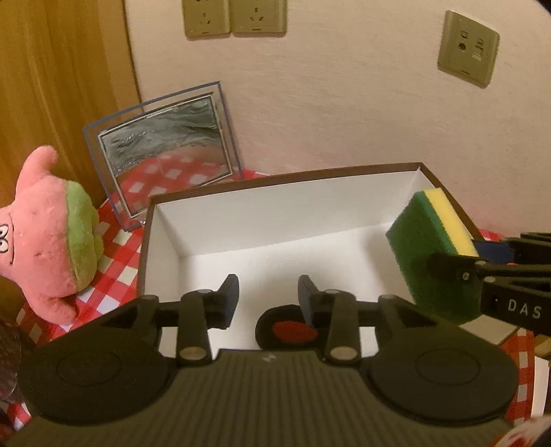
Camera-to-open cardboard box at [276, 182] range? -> 27.5 cm
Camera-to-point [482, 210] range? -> 34.3 cm
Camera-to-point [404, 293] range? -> 29.4 cm
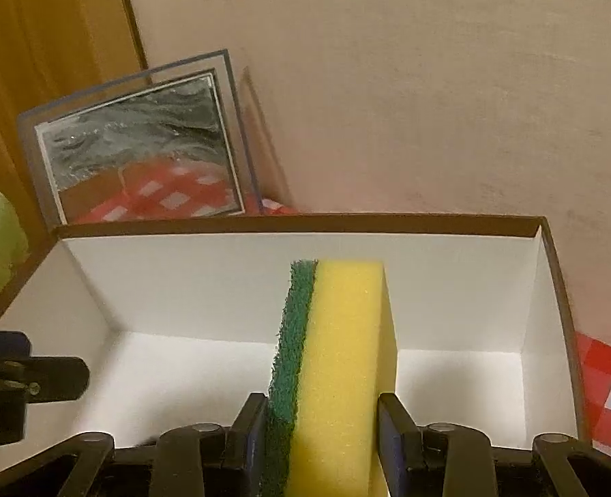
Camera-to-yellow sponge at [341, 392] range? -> 12.7 cm
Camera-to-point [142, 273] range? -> 36.2 cm
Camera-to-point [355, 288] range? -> 15.3 cm
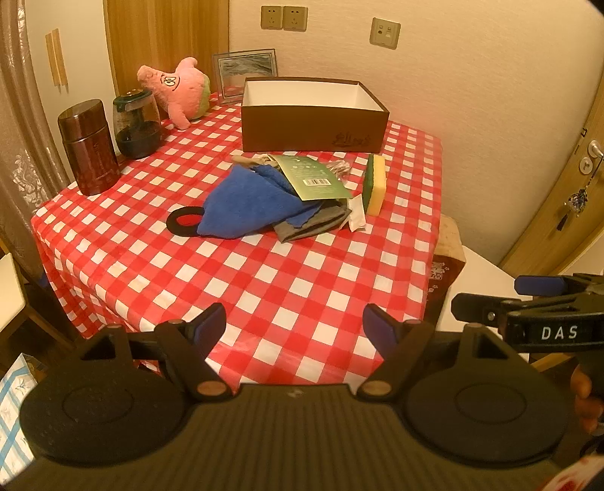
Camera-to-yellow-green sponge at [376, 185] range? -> 46.2 cm
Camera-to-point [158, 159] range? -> 60.6 cm
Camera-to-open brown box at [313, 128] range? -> 60.4 cm
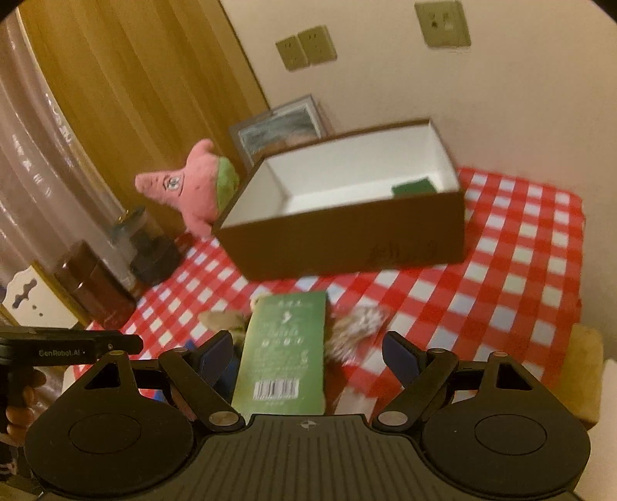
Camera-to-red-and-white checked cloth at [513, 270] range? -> 30.3 cm
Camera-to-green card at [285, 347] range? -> 30.7 cm
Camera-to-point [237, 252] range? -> 42.0 cm
